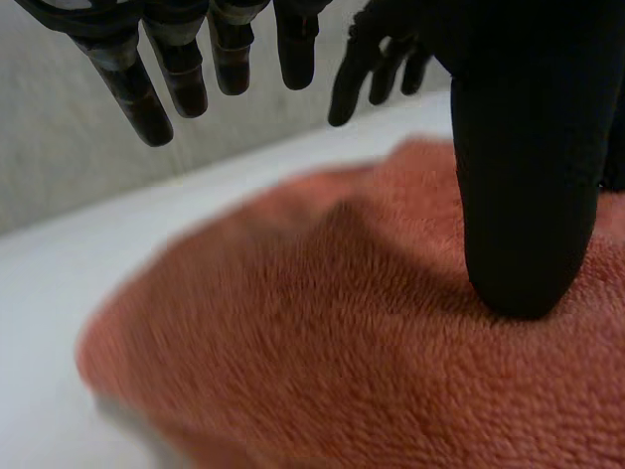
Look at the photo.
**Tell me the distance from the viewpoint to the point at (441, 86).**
The depth is 896 mm.

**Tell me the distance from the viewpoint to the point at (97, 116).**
The depth is 588 mm.

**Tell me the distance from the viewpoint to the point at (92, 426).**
The depth is 234 mm.

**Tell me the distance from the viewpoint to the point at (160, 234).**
The depth is 443 mm.

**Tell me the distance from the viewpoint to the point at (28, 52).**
The depth is 529 mm.

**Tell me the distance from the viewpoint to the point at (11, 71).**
The depth is 526 mm.

